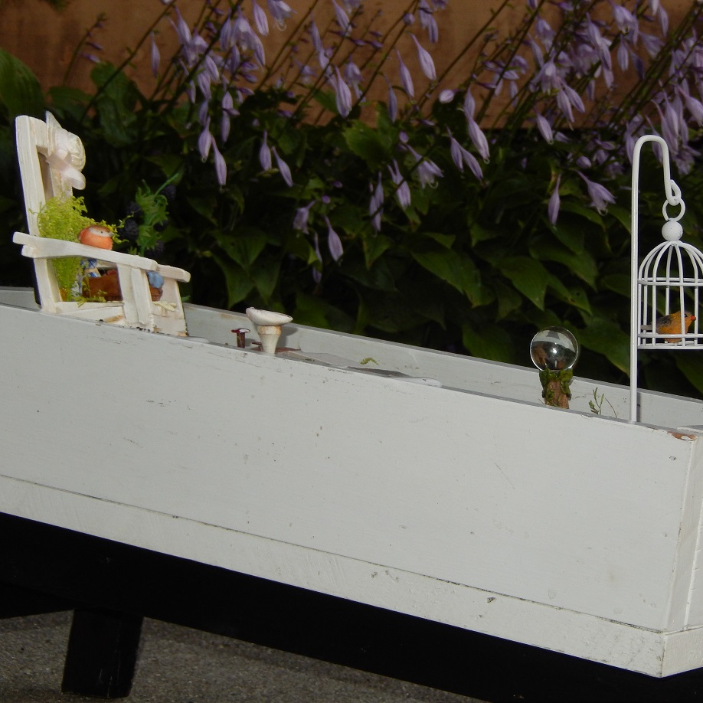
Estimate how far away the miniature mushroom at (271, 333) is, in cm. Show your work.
Edges: (269, 311), (269, 353)
True size ≈ 2.2 cm
Size in the image = 353 − 311 = 42 px
Focal length ≈ 2300 px
Distance from the camera = focal length × true size ÷ size in the image = 2300 × 2.2 ÷ 42 = 120.5 cm
